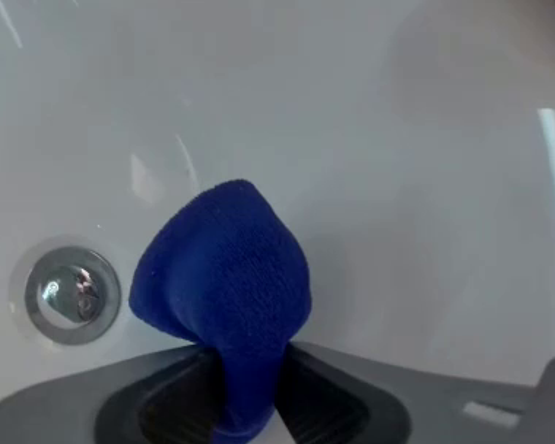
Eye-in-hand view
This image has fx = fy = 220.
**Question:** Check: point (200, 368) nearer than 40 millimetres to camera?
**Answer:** No.

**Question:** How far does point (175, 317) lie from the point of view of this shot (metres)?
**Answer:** 0.083 metres.

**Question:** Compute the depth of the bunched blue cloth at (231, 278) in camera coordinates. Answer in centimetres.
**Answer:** 7.3 centimetres.

